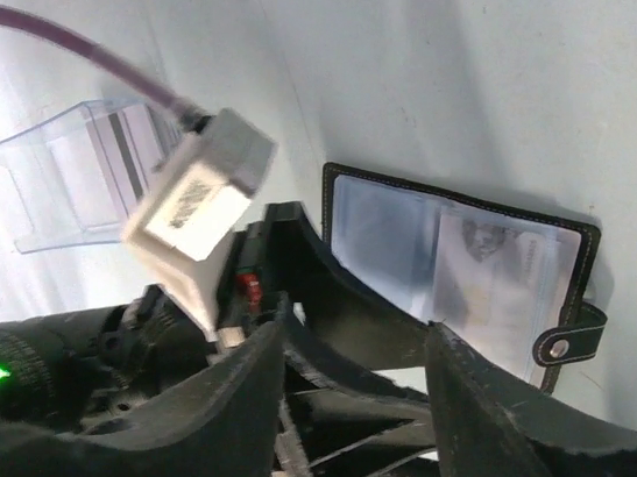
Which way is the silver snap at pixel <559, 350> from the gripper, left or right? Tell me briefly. Should be right.
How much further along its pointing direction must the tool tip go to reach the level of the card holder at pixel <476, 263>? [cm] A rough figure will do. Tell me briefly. Something like 9 centimetres.
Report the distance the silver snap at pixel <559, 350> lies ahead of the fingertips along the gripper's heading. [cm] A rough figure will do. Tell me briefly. Roughly 4 centimetres.
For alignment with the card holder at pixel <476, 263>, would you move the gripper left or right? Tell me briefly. Easy: right.
